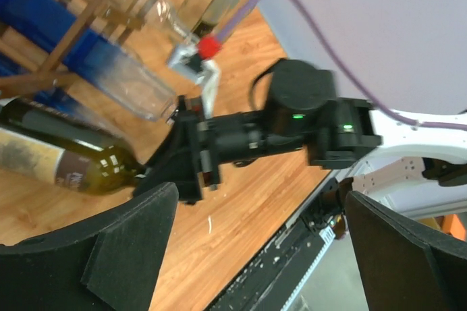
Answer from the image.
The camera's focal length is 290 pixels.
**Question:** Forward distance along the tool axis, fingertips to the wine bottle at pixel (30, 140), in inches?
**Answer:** Estimated 3.9 inches.

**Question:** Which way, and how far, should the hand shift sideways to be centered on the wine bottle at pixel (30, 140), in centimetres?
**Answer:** Should be 21.8 centimetres left.

